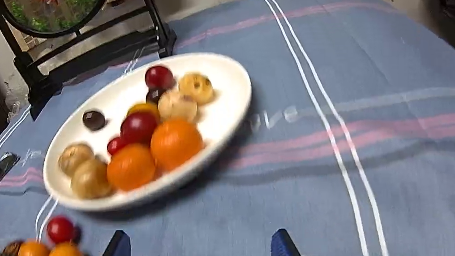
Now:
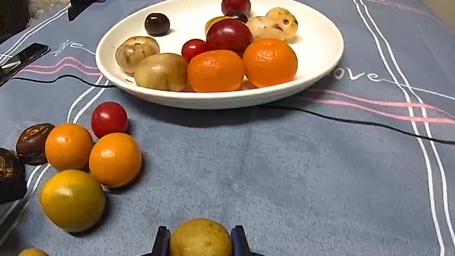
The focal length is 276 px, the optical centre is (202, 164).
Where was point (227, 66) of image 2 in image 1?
[134, 164]
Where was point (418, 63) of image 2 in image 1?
[346, 73]
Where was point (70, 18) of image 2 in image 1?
[34, 118]
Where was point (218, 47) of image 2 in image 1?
[129, 143]
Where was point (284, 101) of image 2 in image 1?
[202, 173]
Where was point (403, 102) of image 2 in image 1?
[323, 133]
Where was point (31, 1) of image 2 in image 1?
[6, 95]
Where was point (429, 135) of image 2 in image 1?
[356, 161]
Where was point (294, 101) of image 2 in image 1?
[210, 171]
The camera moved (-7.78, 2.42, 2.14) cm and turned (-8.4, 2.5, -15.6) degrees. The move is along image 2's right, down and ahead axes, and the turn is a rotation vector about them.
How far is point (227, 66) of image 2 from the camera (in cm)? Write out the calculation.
In image 1: (134, 164)
Lens distortion: too large to triangulate
Depth by eye: about 19.5 cm
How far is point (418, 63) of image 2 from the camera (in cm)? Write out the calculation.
In image 1: (346, 73)
Lens distortion: too large to triangulate
Depth by eye: about 22.9 cm
